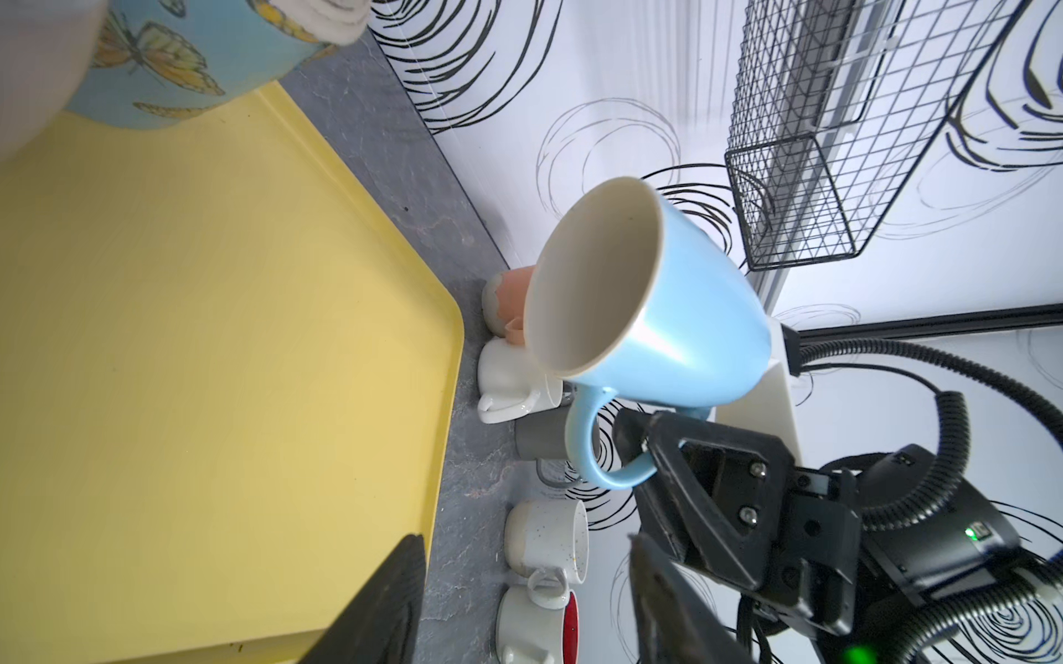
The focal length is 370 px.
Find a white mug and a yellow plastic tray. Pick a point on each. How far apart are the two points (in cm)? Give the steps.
White mug: pixel (518, 390), depth ≈ 42.5 cm
Yellow plastic tray: pixel (230, 326), depth ≈ 18.9 cm
Gap across the image ≈ 15.4 cm
Depth gap = 42.5 - 18.9 = 23.6 cm
Distance = sqrt(gap across the image^2 + depth gap^2) = sqrt(15.4^2 + 23.6^2) = 28.2 cm
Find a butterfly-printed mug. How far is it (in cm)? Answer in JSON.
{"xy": [182, 53], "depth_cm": 12.2}
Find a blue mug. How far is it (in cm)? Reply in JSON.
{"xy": [644, 312], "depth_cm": 12.4}
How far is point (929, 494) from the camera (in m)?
0.180
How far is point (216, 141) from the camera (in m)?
0.192
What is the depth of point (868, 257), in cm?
59.3
